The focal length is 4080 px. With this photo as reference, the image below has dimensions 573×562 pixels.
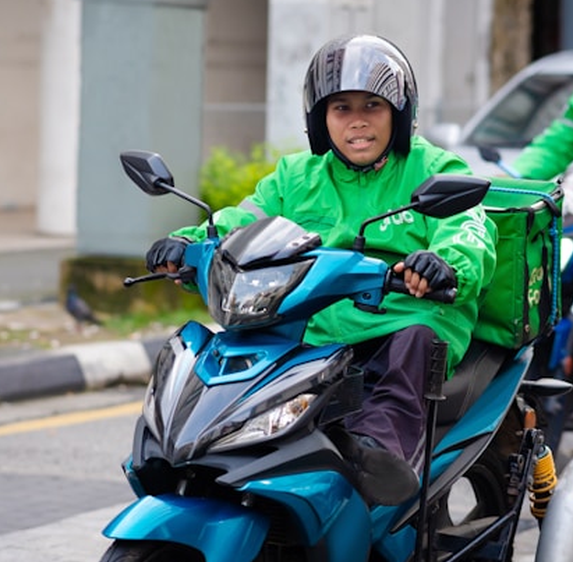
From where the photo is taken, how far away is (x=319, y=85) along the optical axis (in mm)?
9338

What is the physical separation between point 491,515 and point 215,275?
75.0 inches

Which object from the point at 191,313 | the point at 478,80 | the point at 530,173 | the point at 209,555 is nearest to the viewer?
the point at 209,555

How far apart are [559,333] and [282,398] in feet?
20.8

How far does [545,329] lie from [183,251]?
1.33 m

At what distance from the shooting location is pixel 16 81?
35.3 m

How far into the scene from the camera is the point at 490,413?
946 cm

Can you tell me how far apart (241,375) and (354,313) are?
3.25 feet

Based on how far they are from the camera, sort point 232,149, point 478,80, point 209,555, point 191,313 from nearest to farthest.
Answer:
point 209,555 → point 191,313 → point 232,149 → point 478,80

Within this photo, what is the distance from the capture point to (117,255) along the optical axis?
23188 millimetres

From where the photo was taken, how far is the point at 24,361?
1948 centimetres

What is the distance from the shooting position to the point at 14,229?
31876 millimetres

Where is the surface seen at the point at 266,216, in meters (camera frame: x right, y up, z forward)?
(-0.04, 0.14, 9.11)

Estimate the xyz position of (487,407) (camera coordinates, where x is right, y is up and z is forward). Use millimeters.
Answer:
(467, -295, 9484)

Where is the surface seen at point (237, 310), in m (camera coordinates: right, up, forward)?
(-0.10, -0.06, 8.27)

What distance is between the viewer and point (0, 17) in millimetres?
34913

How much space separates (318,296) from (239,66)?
33.6 meters

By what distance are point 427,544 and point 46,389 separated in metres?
10.2

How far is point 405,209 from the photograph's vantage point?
8.54 m

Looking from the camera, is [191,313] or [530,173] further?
[191,313]

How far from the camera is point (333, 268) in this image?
8336 mm

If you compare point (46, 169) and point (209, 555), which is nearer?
point (209, 555)

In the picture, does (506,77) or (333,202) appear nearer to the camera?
(333,202)
